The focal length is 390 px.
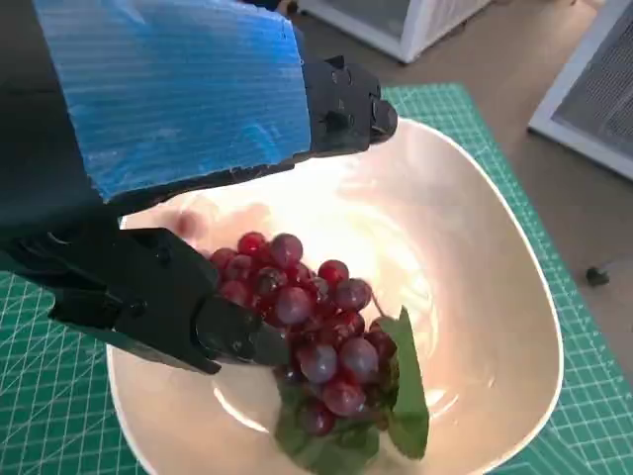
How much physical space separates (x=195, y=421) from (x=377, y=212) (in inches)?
7.10

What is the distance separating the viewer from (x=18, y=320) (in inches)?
9.44

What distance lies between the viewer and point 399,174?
0.910 ft

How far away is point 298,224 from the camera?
284 millimetres

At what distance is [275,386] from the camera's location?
8.50 inches

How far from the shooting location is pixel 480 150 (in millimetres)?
342

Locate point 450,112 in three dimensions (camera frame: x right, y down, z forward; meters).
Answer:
(0.131, -0.123, 0.373)

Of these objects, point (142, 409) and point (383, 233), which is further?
point (383, 233)

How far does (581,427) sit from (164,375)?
0.765ft

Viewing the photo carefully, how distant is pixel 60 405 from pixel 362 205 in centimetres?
22.5

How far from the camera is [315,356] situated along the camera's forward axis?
0.185 metres

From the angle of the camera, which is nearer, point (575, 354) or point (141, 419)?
point (141, 419)

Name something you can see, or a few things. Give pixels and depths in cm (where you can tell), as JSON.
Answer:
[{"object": "plate", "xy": [495, 297]}, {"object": "grapes", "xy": [307, 336], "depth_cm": 19.5}]

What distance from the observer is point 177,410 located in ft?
0.624

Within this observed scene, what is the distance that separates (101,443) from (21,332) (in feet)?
0.296

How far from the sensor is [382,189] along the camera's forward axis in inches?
11.15

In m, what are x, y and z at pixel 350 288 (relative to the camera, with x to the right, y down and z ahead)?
(0.019, 0.026, 0.207)
